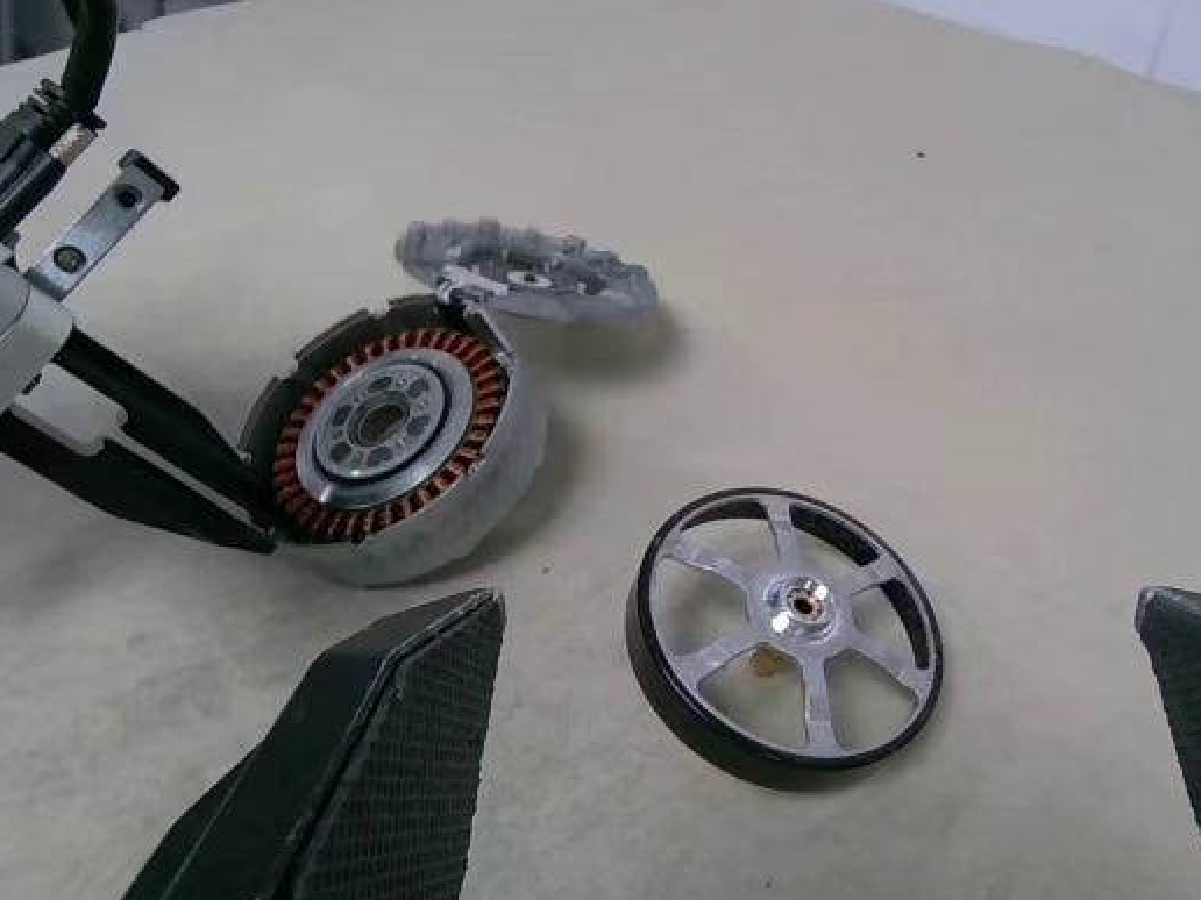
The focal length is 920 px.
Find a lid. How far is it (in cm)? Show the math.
Pixel: (527, 268)
Edge pixels: (395, 244), (657, 300)
Size in the image = √((657 − 395)² + (300 − 244)²) = 268 px
True size ≈ 8.9 cm
Distance from the camera = focal length × true size / size in the image = 920 × 8.9 / 268 = 30.6 cm
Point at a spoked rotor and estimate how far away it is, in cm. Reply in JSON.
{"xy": [785, 633], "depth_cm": 24.8}
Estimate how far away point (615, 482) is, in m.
0.304
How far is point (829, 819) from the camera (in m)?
0.226
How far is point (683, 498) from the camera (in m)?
0.299
